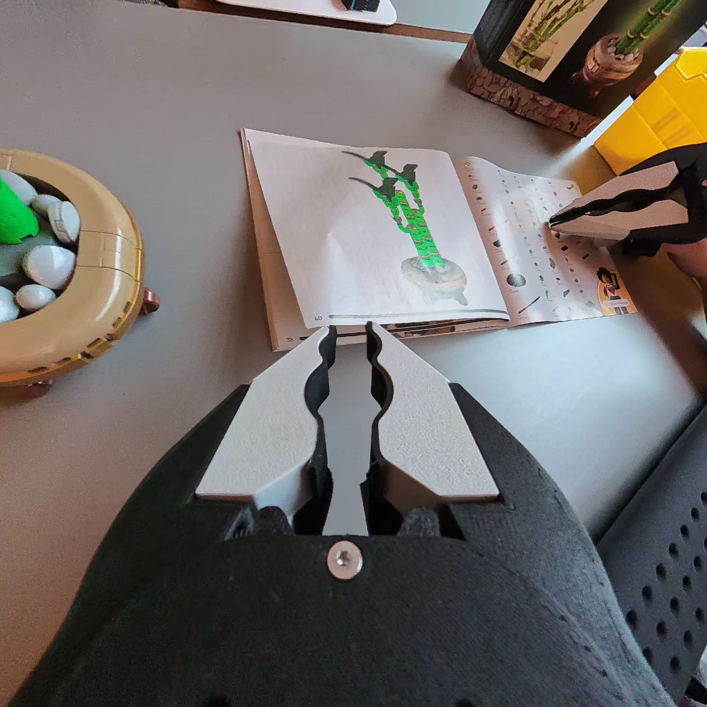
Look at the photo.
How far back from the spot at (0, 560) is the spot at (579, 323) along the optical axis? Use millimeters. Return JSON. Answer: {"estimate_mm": 167}
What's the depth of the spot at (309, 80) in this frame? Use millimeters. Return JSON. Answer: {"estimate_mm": 264}
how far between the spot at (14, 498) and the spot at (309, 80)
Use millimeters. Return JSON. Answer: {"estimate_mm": 351}
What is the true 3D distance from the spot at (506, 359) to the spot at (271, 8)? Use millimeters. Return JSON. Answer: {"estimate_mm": 378}
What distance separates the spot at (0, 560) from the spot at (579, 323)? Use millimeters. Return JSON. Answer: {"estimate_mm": 416}
